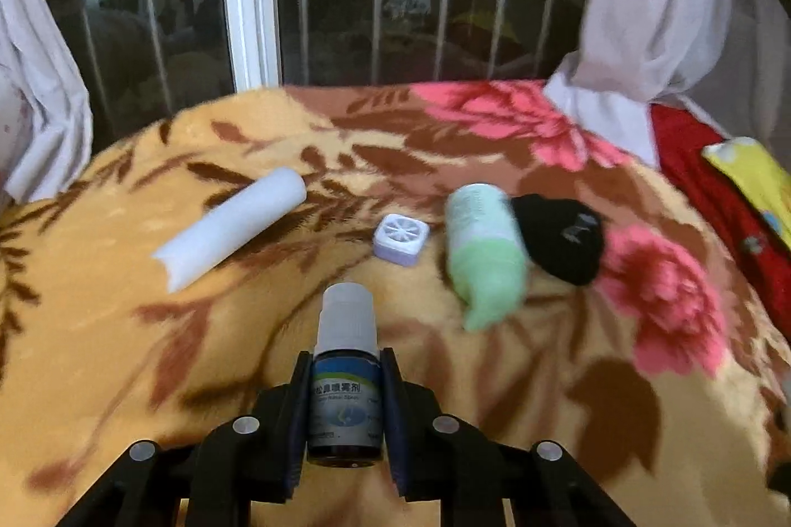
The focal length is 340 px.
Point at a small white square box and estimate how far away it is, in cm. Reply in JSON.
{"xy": [401, 238], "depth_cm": 21.6}
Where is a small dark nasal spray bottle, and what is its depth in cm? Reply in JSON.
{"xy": [345, 397], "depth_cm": 9.7}
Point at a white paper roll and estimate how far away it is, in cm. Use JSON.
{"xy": [234, 227], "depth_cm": 20.9}
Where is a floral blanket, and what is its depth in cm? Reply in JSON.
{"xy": [67, 364], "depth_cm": 15.7}
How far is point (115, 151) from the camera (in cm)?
31.1
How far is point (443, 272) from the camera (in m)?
0.215
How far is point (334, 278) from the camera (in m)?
0.209
